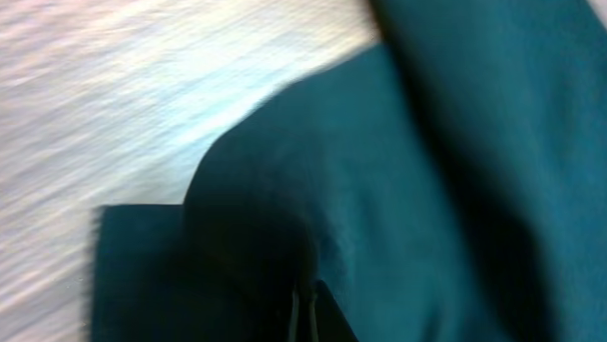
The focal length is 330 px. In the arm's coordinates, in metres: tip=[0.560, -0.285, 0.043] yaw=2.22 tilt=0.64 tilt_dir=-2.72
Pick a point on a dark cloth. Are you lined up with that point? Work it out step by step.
Dark cloth: pixel (427, 162)
Spot straight below the gripper: (288, 275)
Gap right in the image ≈ 0.061 m
Gap up in the image ≈ 0.049 m
Image right, in the arm's axes = (cos(yaw), sin(yaw)) = (cos(2.22), sin(2.22)) = (-0.605, 0.797)
Image up, in the arm's axes = (-sin(yaw), cos(yaw)) = (-0.797, -0.605)
Move = gap right × image right + gap up × image up = 0.061 × (-0.605, 0.797) + 0.049 × (-0.797, -0.605) = (-0.076, 0.019) m
New position = tip + move = (0.560, -0.285) + (-0.076, 0.019) = (0.484, -0.266) m
Length of the move = √((-0.076)² + 0.019²) = 0.078 m
Lined up (within 0.02 m)? 0.078 ≥ 0.02, so no
